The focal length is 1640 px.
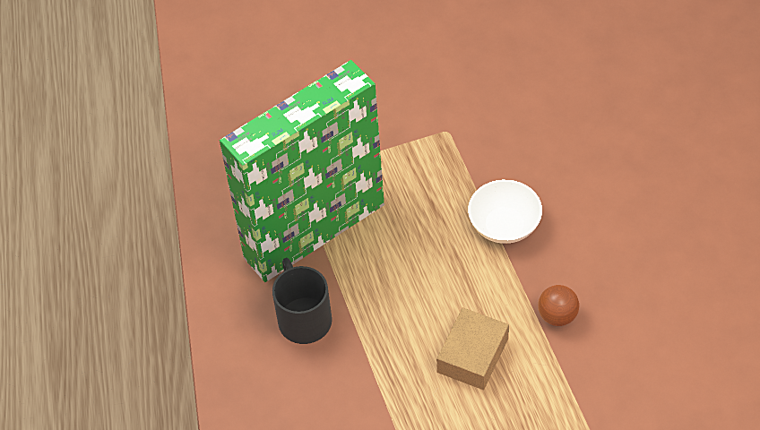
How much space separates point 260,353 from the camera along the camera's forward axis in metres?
2.273

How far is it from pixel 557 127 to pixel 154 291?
107.2 centimetres

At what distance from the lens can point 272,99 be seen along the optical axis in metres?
2.528

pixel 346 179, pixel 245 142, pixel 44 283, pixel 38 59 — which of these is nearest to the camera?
pixel 245 142

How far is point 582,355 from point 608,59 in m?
0.530

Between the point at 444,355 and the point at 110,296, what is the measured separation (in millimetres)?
1183

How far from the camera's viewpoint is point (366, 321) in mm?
2294

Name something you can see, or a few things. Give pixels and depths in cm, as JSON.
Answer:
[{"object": "box", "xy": [472, 348], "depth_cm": 221.6}, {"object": "mug", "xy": [302, 304], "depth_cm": 231.0}]

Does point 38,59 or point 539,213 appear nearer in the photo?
point 539,213

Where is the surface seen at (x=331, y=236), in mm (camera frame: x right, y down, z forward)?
(-70, 30, 2367)

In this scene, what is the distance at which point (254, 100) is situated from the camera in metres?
2.529

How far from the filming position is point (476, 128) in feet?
8.133

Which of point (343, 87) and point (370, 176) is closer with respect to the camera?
point (343, 87)

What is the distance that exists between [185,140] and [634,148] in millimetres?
675

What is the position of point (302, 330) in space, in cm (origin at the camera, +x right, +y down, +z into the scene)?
(-10.6, 15.8, 224.7)

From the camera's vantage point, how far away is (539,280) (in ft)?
7.610

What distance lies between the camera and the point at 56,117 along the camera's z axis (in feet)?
11.434

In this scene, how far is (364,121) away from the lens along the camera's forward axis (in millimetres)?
2218
